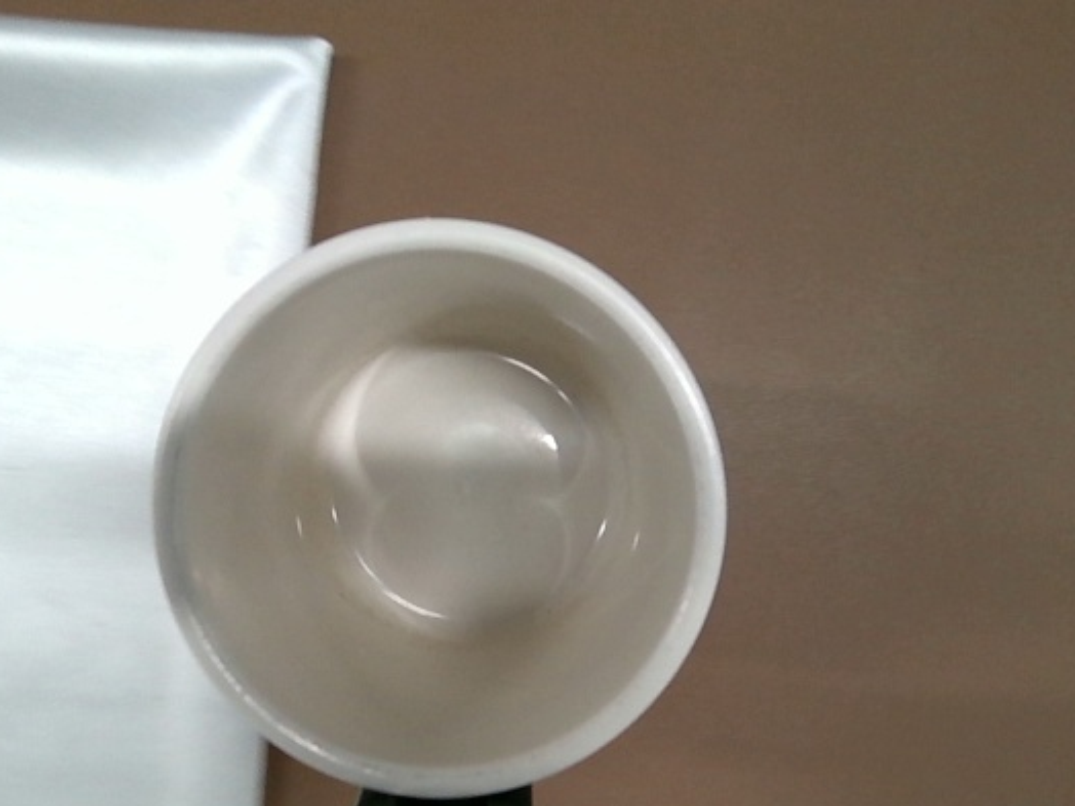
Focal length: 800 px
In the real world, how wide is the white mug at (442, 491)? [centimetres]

10.0 cm

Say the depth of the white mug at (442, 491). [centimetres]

20.8 cm

